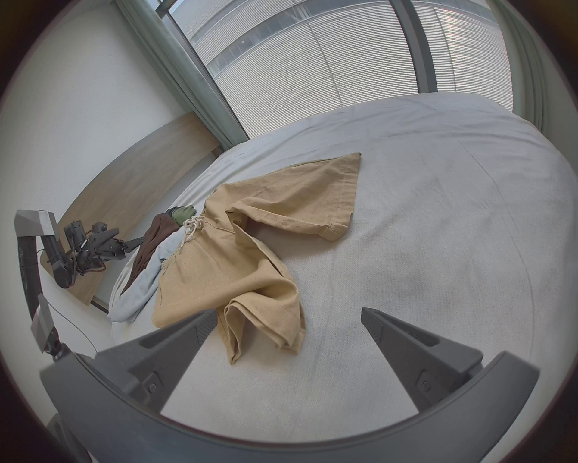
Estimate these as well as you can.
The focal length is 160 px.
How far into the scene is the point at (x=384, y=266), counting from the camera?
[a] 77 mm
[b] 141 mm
b

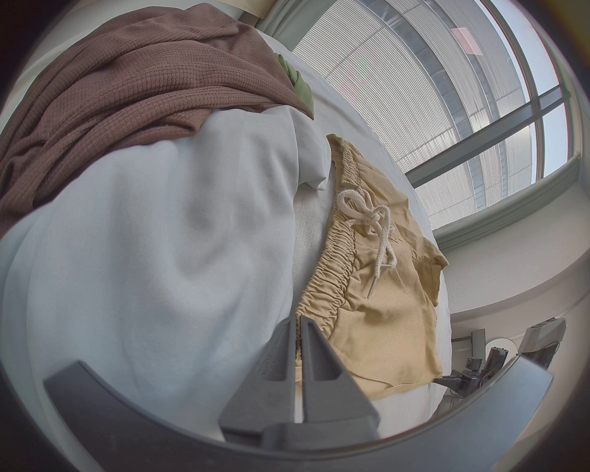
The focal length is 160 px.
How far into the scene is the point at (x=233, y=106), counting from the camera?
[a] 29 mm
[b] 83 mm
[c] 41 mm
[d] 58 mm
b

